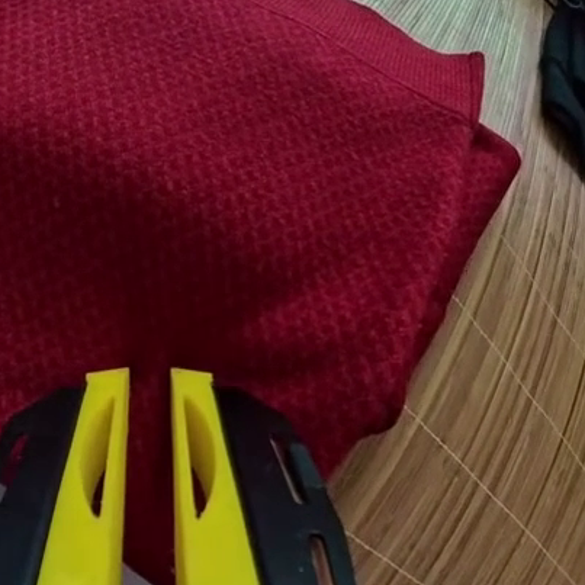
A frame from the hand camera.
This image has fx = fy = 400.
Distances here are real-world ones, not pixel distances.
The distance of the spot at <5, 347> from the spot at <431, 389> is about 25.3 centimetres.
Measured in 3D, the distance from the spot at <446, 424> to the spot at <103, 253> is 23.7 centimetres.
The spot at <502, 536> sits 27.2 centimetres from the camera.
